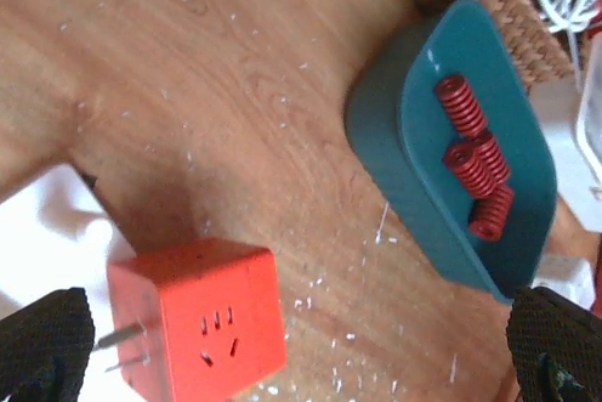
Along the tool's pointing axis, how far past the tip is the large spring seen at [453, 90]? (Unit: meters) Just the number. 0.331
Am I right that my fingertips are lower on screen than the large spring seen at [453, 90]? Yes
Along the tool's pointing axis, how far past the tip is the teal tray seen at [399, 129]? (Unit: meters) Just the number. 0.209
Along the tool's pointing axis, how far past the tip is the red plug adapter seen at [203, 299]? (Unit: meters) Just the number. 0.076
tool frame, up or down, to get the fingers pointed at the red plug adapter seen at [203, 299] down
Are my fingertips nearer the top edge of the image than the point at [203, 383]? Yes
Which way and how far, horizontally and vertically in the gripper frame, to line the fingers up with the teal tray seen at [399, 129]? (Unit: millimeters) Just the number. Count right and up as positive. 64, -52
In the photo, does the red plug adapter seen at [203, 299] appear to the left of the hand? Yes
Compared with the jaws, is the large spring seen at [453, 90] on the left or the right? right
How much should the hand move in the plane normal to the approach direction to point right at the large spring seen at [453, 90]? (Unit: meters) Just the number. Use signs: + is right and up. 0.136, -0.067
